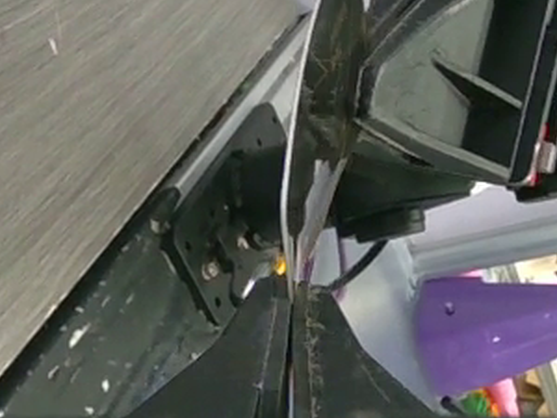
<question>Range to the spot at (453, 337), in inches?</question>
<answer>32.1 inches</answer>
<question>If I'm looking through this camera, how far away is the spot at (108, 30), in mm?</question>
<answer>454 millimetres</answer>
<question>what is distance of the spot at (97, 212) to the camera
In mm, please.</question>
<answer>409 millimetres</answer>
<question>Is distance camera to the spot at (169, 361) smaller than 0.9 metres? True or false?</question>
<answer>true</answer>
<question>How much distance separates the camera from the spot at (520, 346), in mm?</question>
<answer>797 millimetres</answer>
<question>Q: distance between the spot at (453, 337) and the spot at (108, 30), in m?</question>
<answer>0.510 metres</answer>
